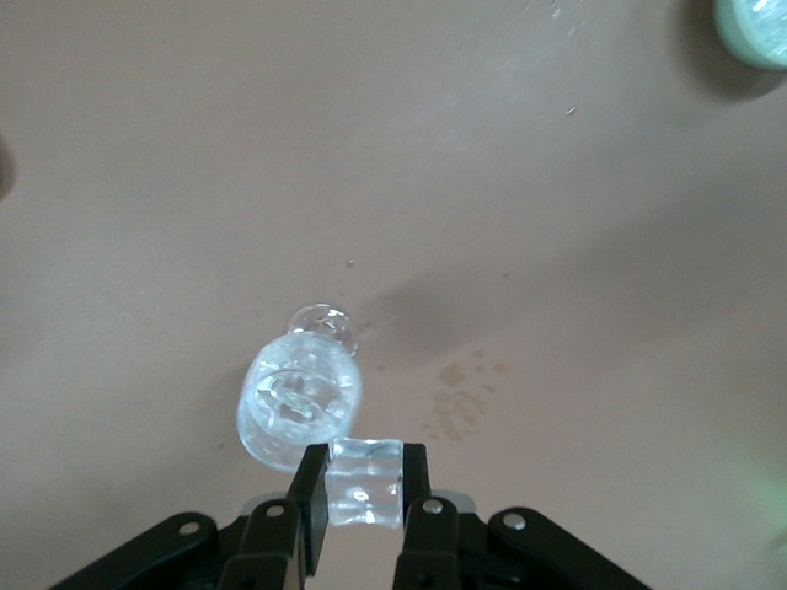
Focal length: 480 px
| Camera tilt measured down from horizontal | 81 deg |
